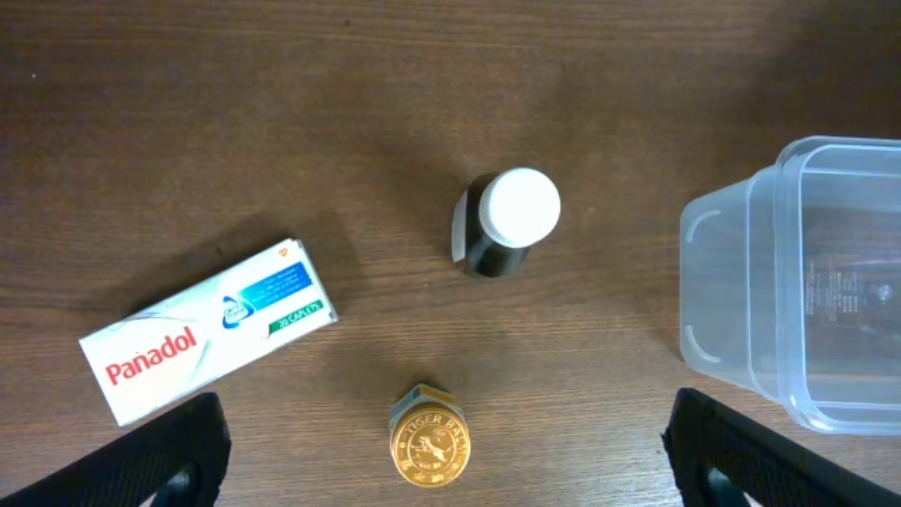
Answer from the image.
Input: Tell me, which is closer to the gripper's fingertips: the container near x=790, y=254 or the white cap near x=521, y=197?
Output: the white cap
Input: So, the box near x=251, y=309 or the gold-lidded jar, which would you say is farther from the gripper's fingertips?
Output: the box
